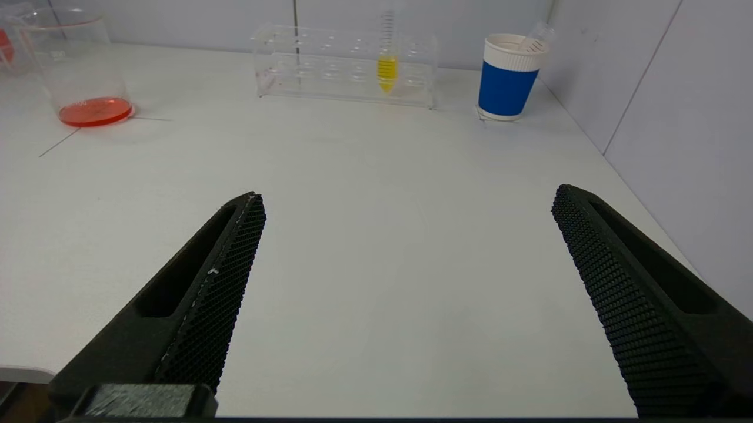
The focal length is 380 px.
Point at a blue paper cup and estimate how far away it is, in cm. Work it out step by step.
Location: (510, 68)
Edges: (507, 120), (518, 35)
Apparent size = √((518 - 507)² + (120 - 35)²) = 86 px
True size ≈ 11.1 cm
Distance from the camera = focal length · true size / apparent size = 380 · 11.1 / 86 = 49.0 cm
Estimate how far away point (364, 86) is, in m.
0.53
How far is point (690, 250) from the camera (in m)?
0.32
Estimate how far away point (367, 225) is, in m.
0.32
